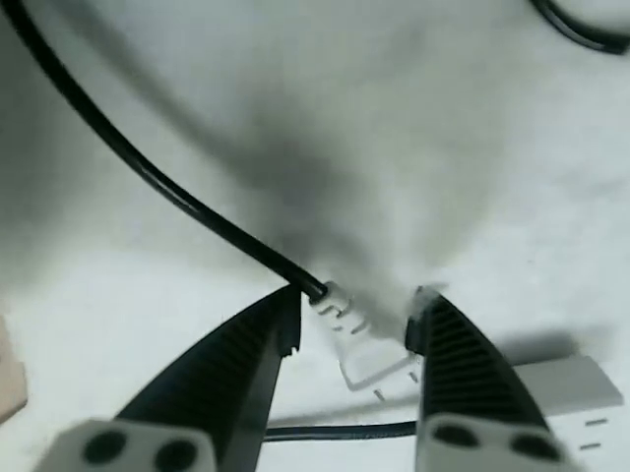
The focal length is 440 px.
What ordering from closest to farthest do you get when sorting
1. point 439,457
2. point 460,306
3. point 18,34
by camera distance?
point 439,457
point 18,34
point 460,306

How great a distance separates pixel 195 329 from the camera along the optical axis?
13.4cm

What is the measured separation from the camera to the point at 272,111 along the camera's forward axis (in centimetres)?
10.8

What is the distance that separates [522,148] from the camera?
12.1 cm

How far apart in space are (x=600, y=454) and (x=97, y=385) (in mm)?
168

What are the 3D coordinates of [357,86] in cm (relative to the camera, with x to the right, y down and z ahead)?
(0.8, -3.6, 10.7)

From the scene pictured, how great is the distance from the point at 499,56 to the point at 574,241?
0.064 meters

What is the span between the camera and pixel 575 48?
110 mm

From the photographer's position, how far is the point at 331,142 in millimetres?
113

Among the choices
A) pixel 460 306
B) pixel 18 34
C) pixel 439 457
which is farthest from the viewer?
pixel 460 306

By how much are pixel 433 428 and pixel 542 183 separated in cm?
8.1

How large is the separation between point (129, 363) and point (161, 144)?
2.79 inches

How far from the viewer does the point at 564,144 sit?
0.121 metres

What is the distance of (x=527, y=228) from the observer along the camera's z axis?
133 mm

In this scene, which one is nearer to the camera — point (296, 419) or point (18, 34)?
point (18, 34)

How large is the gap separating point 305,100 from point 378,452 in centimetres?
13.6

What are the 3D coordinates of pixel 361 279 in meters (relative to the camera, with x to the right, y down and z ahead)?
(0.011, 0.013, 0.134)

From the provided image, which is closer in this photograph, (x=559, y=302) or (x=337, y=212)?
(x=337, y=212)

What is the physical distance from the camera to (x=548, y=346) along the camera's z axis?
15.7 cm

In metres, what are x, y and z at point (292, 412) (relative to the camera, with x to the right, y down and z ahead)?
(-0.011, 0.062, 0.156)

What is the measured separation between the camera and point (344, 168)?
0.382 ft

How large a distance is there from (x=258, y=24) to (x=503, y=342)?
0.126 meters
